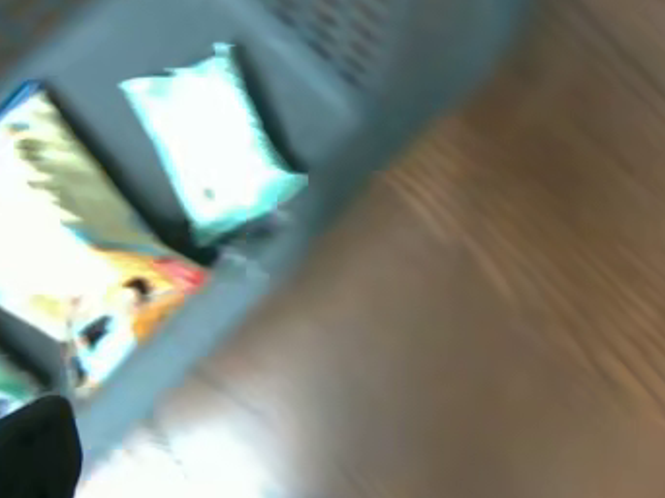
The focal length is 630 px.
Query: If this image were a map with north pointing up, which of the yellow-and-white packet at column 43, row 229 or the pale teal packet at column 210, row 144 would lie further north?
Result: the pale teal packet
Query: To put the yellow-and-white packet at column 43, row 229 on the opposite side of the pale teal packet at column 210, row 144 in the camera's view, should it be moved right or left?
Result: right
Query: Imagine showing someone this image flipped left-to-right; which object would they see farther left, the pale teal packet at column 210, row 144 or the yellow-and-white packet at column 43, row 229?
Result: the pale teal packet
